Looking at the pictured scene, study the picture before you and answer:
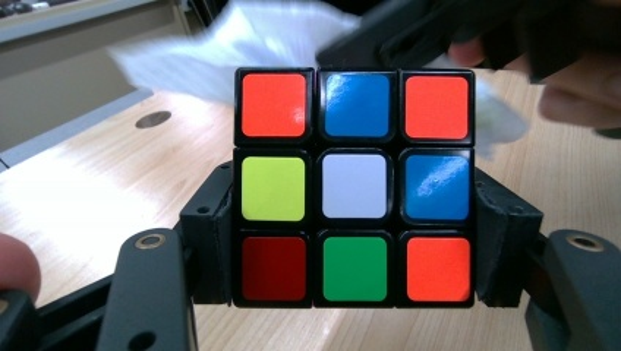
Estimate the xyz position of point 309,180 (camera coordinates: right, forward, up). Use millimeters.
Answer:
(0, 77, -1)

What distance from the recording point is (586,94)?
129 millimetres

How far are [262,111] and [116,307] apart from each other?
4.9 cm

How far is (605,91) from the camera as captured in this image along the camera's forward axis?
0.392 feet

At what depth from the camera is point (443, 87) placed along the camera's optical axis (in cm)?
7.5

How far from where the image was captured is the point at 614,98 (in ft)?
0.39

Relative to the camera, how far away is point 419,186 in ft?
0.25

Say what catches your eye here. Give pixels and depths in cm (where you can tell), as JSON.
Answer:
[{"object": "wipe", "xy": [235, 44]}, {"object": "scrambled puzzle cube", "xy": [355, 185], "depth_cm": 7.7}]

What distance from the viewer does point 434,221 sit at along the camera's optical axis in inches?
3.00

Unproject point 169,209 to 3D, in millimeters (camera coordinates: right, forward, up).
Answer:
(-122, 275, -30)

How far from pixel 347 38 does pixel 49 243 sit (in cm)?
29.7

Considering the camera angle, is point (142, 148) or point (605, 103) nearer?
point (605, 103)

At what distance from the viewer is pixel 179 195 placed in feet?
0.95

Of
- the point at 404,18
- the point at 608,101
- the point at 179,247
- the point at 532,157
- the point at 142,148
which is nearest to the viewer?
the point at 179,247

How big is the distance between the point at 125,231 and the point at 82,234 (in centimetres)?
3.9

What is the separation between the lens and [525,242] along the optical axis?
6.7 cm

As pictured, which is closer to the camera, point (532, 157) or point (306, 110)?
point (306, 110)

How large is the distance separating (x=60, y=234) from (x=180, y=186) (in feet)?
0.34
